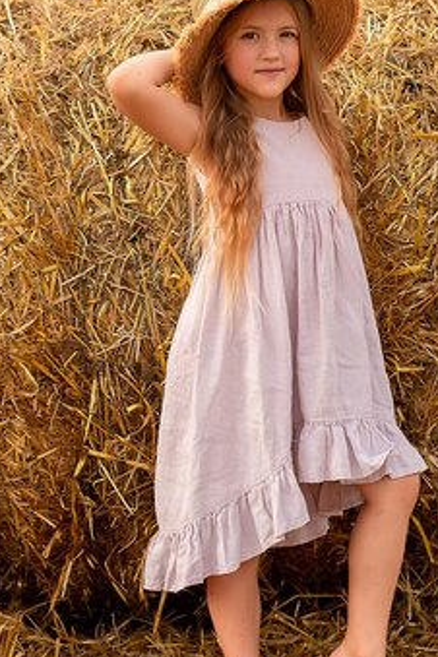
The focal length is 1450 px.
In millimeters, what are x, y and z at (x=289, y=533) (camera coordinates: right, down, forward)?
(159, 463, 3256)

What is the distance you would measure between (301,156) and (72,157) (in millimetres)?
510

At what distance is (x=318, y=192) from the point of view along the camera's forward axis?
312 cm

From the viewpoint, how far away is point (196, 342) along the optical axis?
3.09 m

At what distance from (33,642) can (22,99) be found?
1324 mm

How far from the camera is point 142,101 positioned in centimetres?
303

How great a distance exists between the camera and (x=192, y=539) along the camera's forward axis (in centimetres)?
313

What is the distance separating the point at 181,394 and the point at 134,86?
2.15ft

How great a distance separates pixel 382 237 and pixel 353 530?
26.0 inches

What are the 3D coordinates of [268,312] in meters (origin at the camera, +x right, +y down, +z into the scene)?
(0.10, -0.03, 3.07)

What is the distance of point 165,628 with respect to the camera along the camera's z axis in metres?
3.65

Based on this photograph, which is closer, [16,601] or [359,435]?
[359,435]

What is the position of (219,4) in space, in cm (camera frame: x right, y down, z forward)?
(0, -65, 296)

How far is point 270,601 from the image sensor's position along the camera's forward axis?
3726 millimetres

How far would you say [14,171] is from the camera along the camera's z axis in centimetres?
326

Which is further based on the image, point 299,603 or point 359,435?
point 299,603

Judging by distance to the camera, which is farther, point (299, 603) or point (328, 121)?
point (299, 603)

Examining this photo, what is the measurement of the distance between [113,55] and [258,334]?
0.76 m

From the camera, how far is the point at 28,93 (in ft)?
10.8

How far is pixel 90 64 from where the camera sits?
3320mm

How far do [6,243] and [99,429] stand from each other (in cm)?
47
